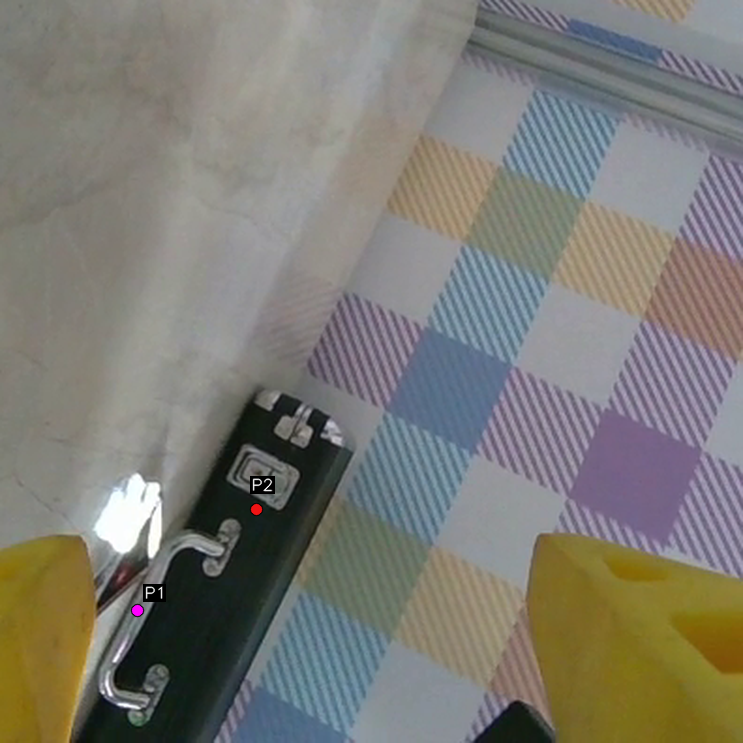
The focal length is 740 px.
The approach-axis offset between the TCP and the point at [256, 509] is 28.3 centimeters.
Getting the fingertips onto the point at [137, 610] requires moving 9.5 centimeters left, 27.8 centimeters down and 23.4 centimeters forward.
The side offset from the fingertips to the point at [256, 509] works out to 2.8 centimeters left.
